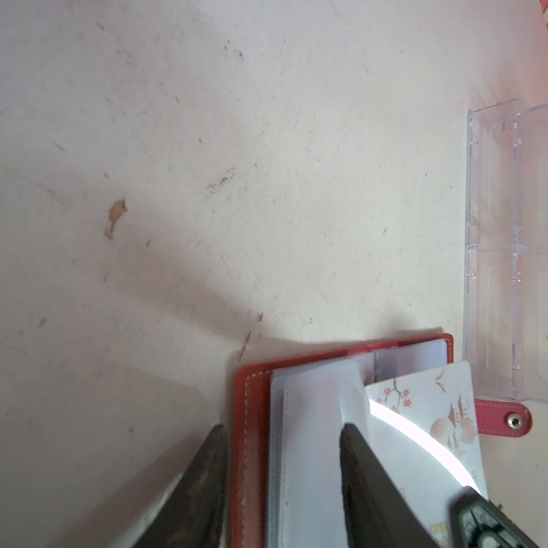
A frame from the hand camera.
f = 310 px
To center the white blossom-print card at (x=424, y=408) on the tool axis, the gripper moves 67 mm to the right and 32 mm down.
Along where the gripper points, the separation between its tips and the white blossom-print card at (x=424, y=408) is 40 mm.
